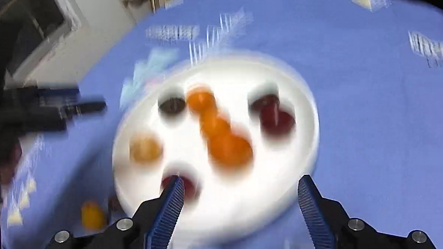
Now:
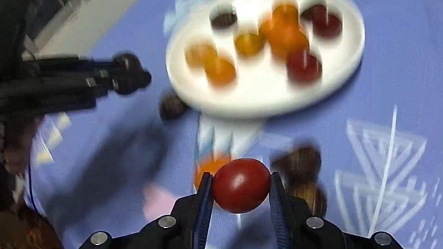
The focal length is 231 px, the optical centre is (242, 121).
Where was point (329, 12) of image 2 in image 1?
[280, 107]
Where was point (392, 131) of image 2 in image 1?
out of view
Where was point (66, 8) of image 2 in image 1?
[45, 44]
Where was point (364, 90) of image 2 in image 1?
hidden
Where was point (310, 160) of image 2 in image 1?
out of view
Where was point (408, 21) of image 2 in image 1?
[379, 101]
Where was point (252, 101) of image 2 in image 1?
[190, 213]
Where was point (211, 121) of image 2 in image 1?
hidden
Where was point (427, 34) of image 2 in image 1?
[400, 118]
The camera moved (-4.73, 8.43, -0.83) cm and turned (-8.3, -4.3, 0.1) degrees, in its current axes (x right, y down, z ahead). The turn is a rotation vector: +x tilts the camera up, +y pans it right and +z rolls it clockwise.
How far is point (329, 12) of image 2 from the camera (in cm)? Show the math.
Match in image 1: (280, 107)
Lens distortion: too large to triangulate
Estimated depth ~ 23.9 cm
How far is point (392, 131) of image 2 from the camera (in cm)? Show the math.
Match in image 1: out of view, so can't triangulate
Estimated depth ~ 18.9 cm
